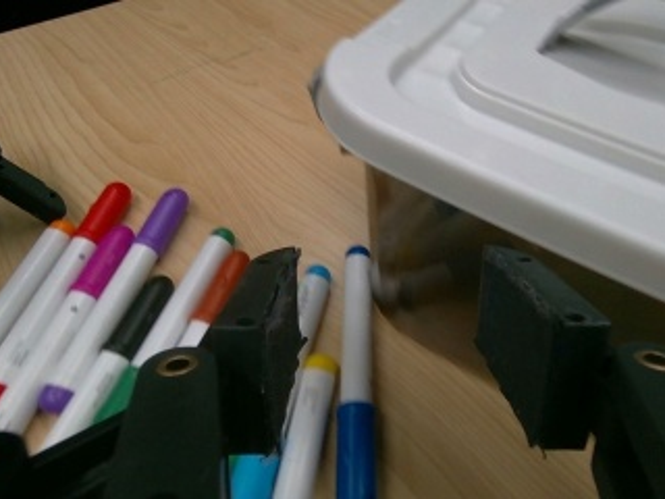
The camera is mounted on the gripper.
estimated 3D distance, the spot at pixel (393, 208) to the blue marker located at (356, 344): 71 mm
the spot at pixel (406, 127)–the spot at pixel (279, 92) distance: 241 mm
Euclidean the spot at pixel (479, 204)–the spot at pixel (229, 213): 180 mm
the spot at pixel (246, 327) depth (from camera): 72 mm
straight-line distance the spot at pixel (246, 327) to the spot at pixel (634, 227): 105 mm
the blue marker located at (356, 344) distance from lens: 210 mm
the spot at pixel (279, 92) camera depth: 357 mm
